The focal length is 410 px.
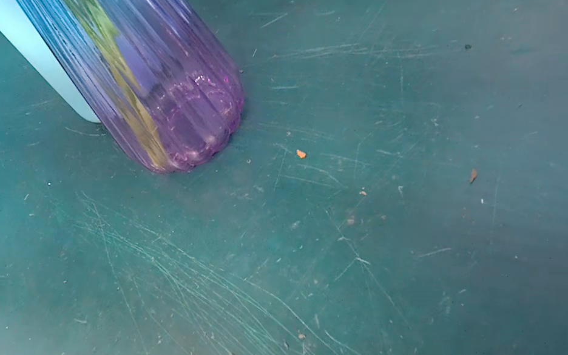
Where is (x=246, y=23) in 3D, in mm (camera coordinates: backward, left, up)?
(-384, 38, 131)

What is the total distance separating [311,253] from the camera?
248 mm

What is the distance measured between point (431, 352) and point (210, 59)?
0.207 meters

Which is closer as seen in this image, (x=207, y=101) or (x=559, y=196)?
(x=559, y=196)

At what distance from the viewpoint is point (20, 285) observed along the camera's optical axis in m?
0.305

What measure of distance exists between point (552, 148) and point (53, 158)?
0.394 meters

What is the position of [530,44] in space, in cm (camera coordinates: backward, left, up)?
(-27.8, -14.4, 7.3)

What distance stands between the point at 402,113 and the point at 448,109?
26 mm

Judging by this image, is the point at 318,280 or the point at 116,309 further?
the point at 116,309

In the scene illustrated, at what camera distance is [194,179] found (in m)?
0.306

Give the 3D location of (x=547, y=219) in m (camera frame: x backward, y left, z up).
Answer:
(-0.222, -0.125, -0.020)

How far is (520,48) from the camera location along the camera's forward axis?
0.278 metres

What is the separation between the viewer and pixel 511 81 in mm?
268

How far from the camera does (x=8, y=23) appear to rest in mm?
285

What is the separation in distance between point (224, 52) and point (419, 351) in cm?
21.2

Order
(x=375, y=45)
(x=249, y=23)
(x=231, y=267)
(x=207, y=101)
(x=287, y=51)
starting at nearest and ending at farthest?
1. (x=231, y=267)
2. (x=207, y=101)
3. (x=375, y=45)
4. (x=287, y=51)
5. (x=249, y=23)

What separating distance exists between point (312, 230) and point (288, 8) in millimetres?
207

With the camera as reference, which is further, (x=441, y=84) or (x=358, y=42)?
(x=358, y=42)

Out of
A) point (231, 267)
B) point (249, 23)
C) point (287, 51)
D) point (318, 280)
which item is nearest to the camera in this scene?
point (318, 280)

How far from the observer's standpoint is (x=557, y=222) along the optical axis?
22.0cm

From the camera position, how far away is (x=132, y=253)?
0.288 metres

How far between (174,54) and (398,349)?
0.203 metres

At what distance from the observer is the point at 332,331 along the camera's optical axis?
8.70 inches
